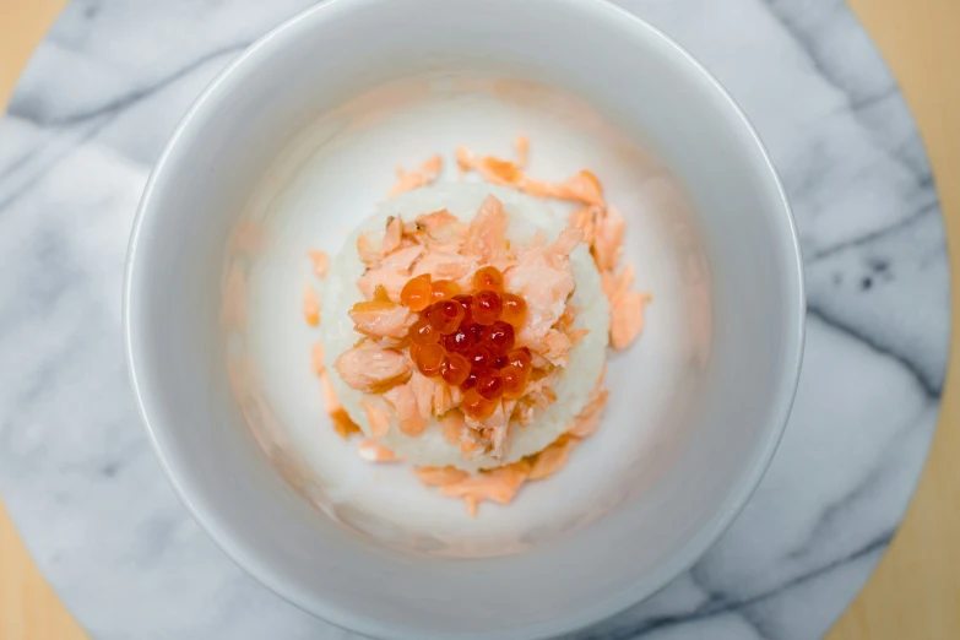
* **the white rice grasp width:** 6 centimetres
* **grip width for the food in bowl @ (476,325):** 7 centimetres
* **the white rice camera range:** 23 centimetres
